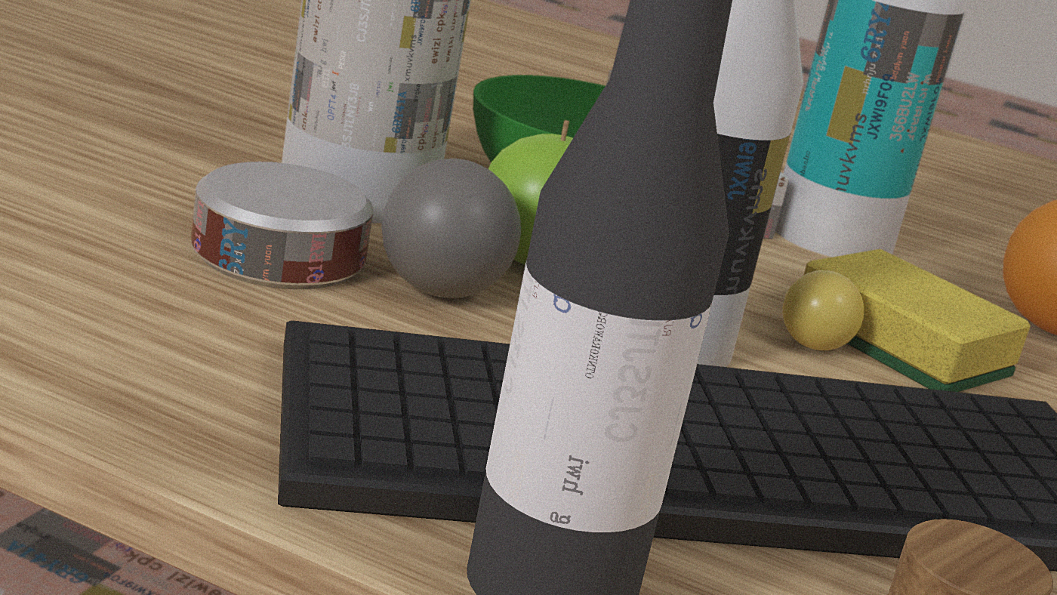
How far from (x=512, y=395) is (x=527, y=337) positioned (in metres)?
0.022

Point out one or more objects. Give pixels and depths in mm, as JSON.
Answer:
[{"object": "keyboard", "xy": [728, 460], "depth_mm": 589}, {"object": "sponge", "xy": [928, 323], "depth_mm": 728}]

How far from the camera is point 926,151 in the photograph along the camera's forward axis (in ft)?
3.777

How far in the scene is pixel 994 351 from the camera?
2.430 feet

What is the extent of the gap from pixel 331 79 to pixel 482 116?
10.9 centimetres

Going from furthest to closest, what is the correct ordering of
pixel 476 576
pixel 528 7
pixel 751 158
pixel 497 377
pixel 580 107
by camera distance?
pixel 528 7
pixel 580 107
pixel 751 158
pixel 497 377
pixel 476 576

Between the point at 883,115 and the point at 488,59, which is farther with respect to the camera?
the point at 488,59

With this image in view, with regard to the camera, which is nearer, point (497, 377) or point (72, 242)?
point (497, 377)

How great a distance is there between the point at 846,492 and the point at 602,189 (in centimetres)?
20.8

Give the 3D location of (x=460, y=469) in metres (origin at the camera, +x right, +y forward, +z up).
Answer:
(-0.025, 0.551, -0.063)

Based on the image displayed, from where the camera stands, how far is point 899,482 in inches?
23.57

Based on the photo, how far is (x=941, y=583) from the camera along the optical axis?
1.666 feet

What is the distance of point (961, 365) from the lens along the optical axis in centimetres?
72.4

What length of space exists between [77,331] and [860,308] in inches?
14.47

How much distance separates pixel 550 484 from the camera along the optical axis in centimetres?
47.2

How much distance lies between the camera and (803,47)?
5.081 meters

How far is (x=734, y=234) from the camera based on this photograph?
0.674m

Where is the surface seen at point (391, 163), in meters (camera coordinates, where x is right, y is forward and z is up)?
(-0.072, 0.790, 0.071)
